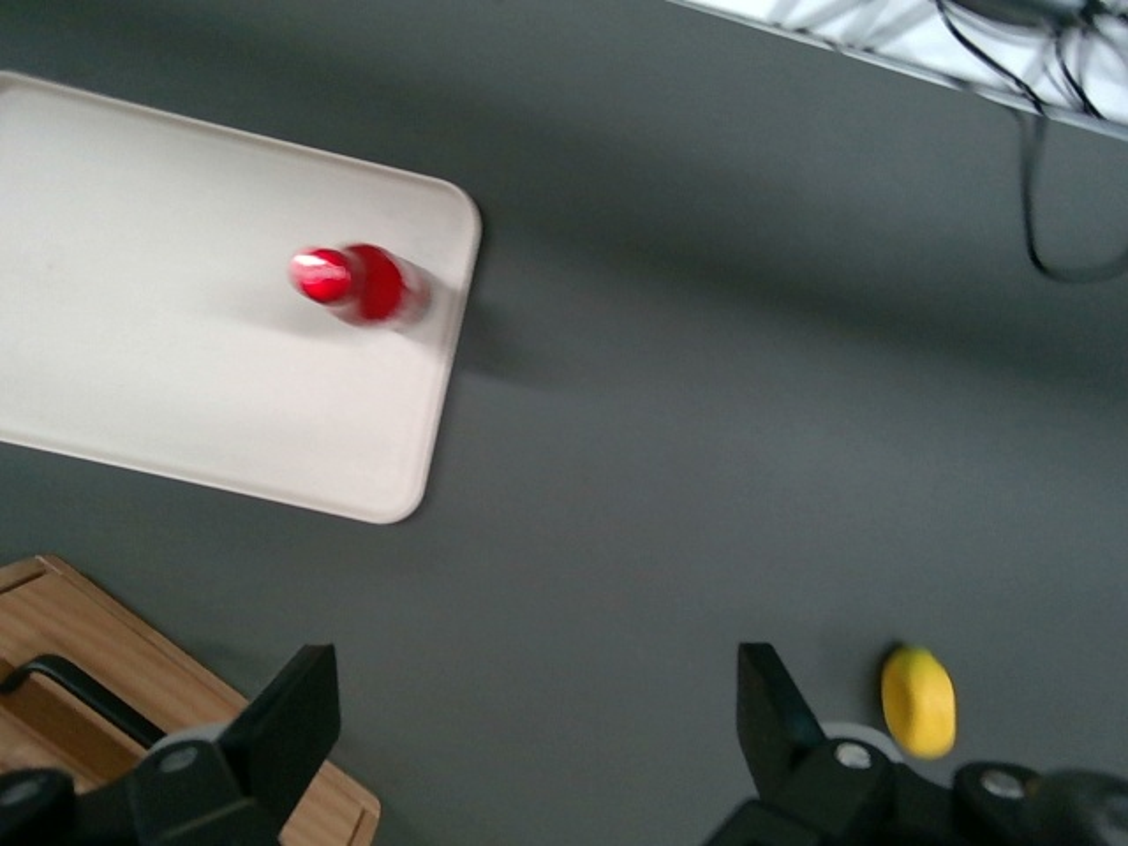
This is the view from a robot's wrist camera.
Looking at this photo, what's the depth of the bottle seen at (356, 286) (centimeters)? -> Roughly 36.0 cm from the viewpoint.
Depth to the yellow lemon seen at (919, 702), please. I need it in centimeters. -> Its depth is about 52.8 cm.
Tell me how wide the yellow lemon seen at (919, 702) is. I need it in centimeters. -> That'd be about 5.8 cm.
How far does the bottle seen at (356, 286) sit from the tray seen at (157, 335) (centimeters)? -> Best guess: 25.5 cm.
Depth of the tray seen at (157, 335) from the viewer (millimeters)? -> It's 515 mm away.
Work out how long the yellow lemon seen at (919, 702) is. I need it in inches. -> I make the yellow lemon seen at (919, 702) about 3.4 in.
